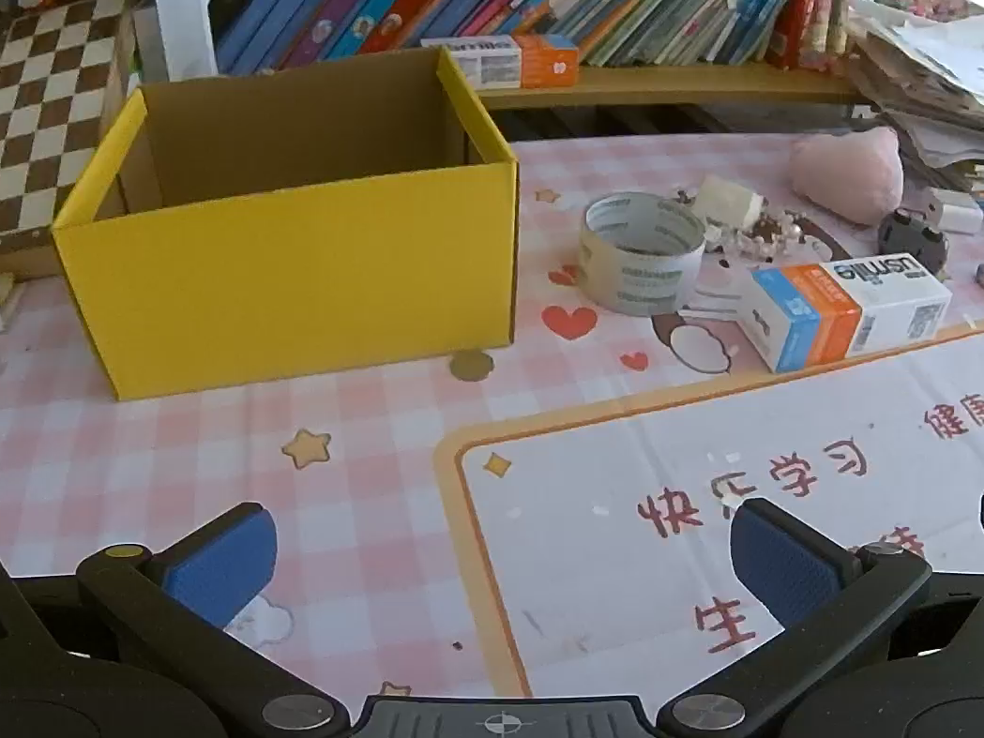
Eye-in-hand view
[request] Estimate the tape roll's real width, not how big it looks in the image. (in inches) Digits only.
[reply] 3.0
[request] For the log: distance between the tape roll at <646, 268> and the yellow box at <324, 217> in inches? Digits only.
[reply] 7.7
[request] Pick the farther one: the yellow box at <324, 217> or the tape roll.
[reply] tape roll
